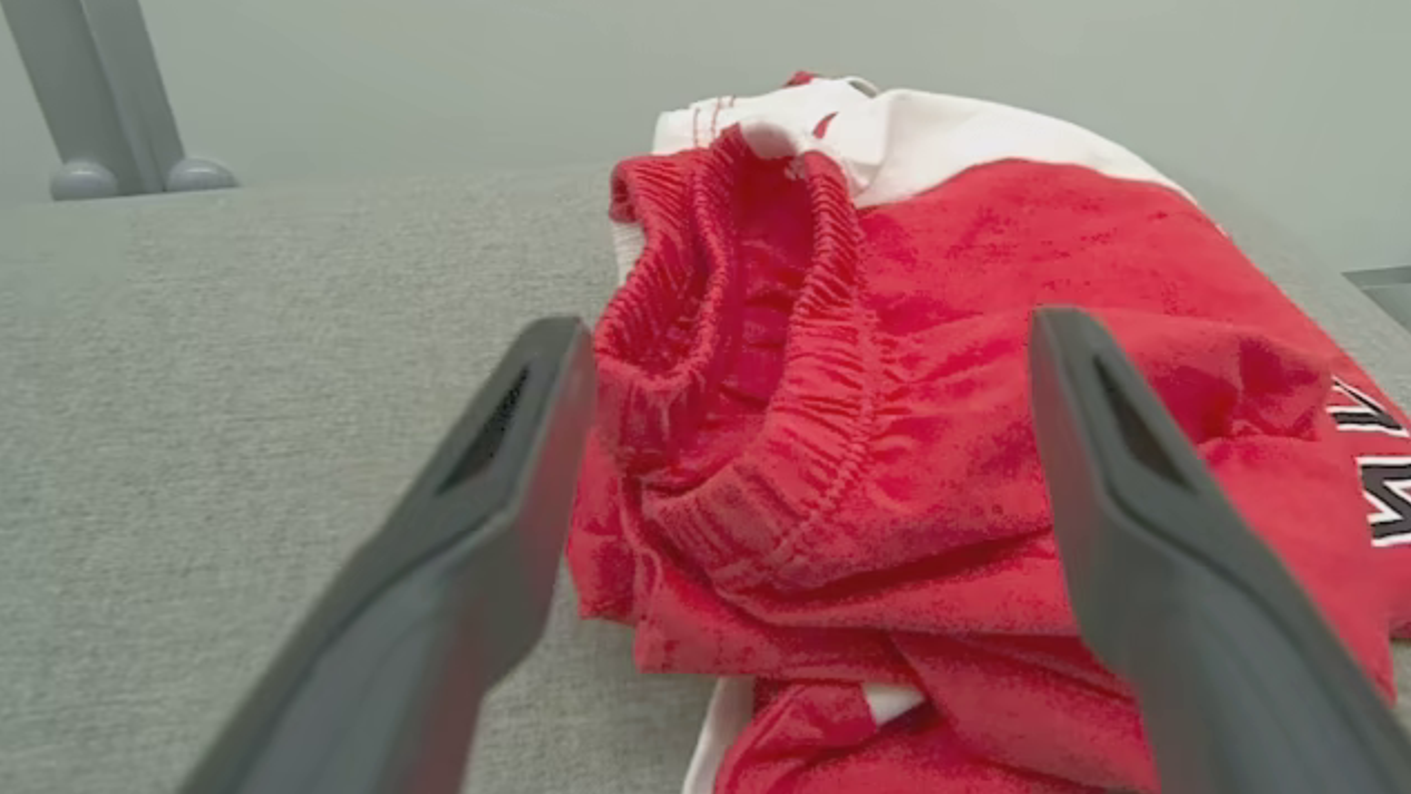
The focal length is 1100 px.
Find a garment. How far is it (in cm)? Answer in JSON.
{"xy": [814, 538], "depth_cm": 16.8}
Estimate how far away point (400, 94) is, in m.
0.67
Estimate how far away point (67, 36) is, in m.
0.63
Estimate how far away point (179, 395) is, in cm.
28.4
